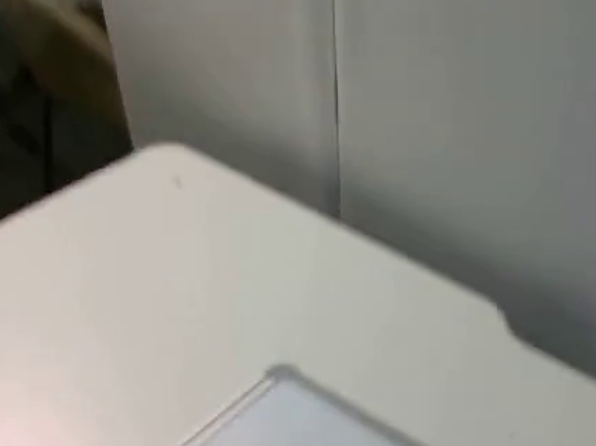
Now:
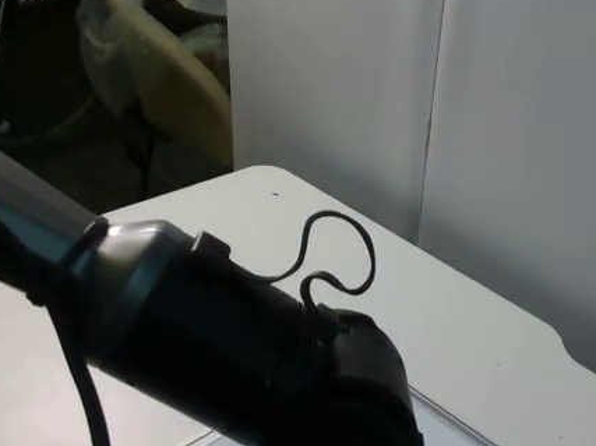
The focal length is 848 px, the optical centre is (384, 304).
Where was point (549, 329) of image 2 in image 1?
[492, 307]
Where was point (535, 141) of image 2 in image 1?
[452, 103]
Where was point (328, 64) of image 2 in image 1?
[217, 28]
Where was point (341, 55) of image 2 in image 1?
[229, 16]
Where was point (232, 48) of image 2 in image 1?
[108, 14]
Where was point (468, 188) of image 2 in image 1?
[386, 157]
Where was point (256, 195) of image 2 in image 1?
[155, 183]
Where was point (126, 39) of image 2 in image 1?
out of view
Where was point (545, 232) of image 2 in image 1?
[473, 199]
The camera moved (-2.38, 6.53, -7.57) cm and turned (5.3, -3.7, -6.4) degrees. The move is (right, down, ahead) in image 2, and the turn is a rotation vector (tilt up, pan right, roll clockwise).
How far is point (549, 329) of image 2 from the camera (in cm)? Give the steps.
Same point in image 1: (492, 307)
Lens distortion: small
Corrected for the turn = (492, 307) rotated by (-5.3, 3.7, 6.4) degrees = (543, 401)
Parallax in y = 401 − 329 = 72 px
Pixels from centre = 401 − 304 = 97 px
Depth = (focal length × move down − pixels from centre × move ahead) / parallax = (848 × 6.53 − 97 × (-7.57)) / 72 = (5537.44 − (-734.29)) / 72 = 6271.73 / 72 = 87.1 cm
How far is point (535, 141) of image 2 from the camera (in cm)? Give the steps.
Same point in image 1: (452, 103)
Lens distortion: small
Corrected for the turn = (452, 103) rotated by (-5.3, 3.7, 6.4) degrees = (523, 195)
Parallax in y = 195 − 141 = 54 px
Pixels from centre = 195 − 304 = -109 px
Depth = (focal length × move down − pixels from centre × move ahead) / parallax = (848 × 6.53 − (-109) × (-7.57)) / 54 = (5537.44 − 825.13) / 54 = 4712.31 / 54 = 87.3 cm
